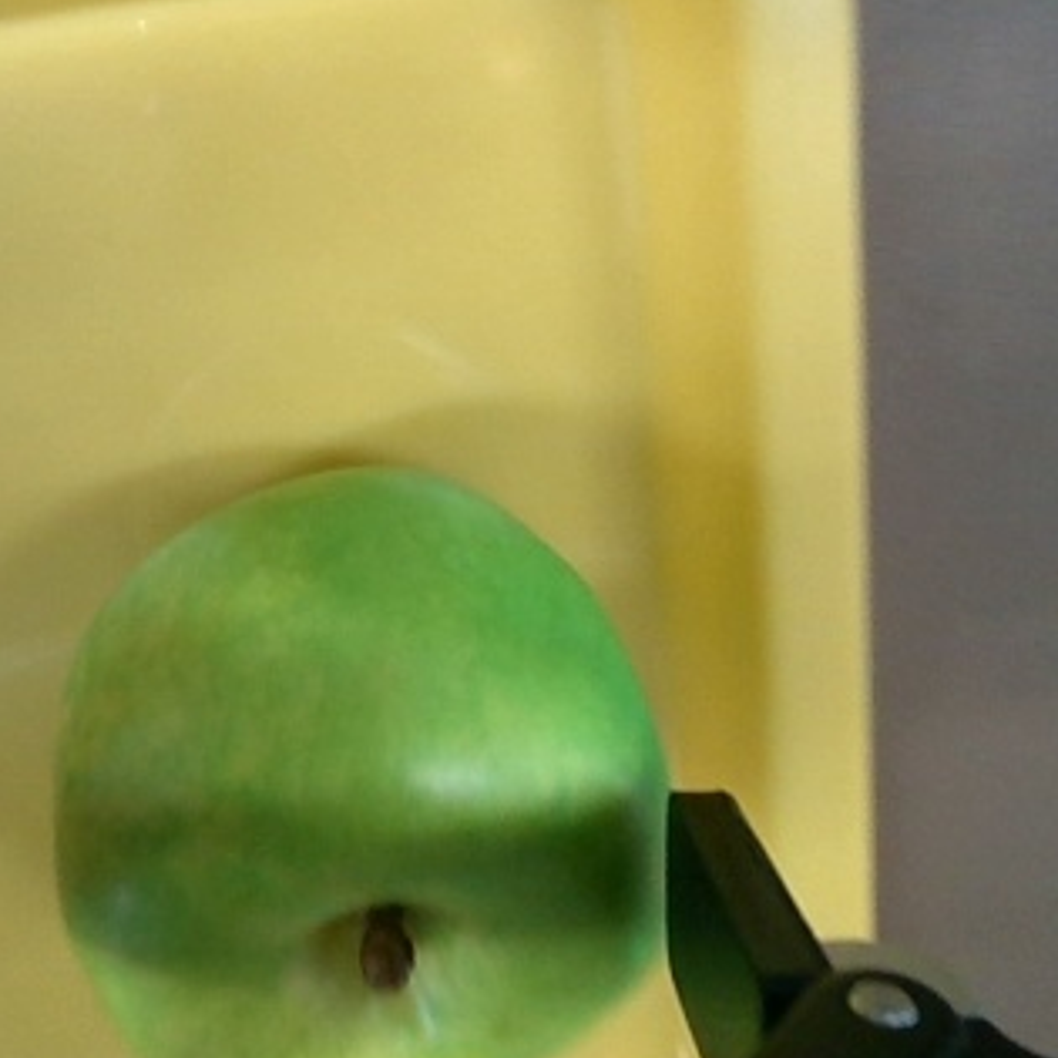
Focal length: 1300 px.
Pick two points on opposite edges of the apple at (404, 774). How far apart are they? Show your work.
True size: about 7.2 cm
Edge pixels: (75, 940), (630, 662)
Size in pixels = sqrt((630 - 75)^2 + (940 - 662)^2) = 621 px
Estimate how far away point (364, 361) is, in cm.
19.1
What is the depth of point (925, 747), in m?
0.222
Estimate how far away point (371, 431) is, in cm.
19.4
